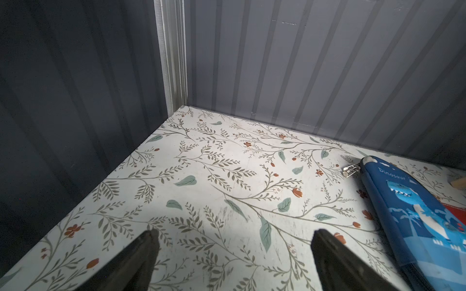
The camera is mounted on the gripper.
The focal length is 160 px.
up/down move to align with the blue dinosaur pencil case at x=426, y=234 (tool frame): 86 millimeters down.
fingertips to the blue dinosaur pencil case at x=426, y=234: 251 millimeters.
